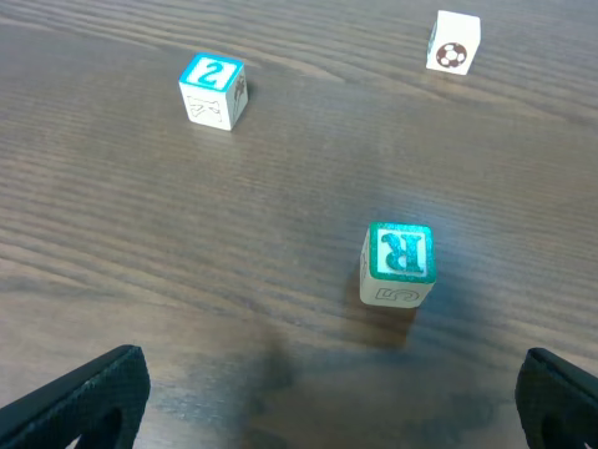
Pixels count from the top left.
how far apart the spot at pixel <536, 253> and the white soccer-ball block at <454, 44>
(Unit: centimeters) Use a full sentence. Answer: The distance from the spot at pixel <536, 253> to the white soccer-ball block at <454, 44> is 15.6 centimetres.
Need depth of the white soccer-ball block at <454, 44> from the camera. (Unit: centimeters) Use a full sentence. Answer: From where the picture was taken, the white soccer-ball block at <454, 44> is about 27.4 centimetres away.
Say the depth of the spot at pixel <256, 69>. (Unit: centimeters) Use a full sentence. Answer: Seen from the camera, the spot at pixel <256, 69> lies at a depth of 29.3 centimetres.
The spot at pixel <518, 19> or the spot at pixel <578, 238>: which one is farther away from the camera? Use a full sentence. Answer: Comparing how far the spot at pixel <518, 19> and the spot at pixel <578, 238> are from the camera, the farther is the spot at pixel <518, 19>.
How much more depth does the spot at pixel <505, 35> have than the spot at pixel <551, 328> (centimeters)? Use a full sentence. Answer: The distance from the camera to the spot at pixel <505, 35> minus the distance to the spot at pixel <551, 328> comes out to 12.8 centimetres.
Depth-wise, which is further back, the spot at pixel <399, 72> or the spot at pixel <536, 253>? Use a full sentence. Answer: For the spot at pixel <399, 72> versus the spot at pixel <536, 253>, the deeper object is the spot at pixel <399, 72>.
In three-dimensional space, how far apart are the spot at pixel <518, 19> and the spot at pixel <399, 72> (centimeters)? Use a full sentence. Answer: Taking depth into account, the spot at pixel <518, 19> and the spot at pixel <399, 72> are 13.9 centimetres apart.
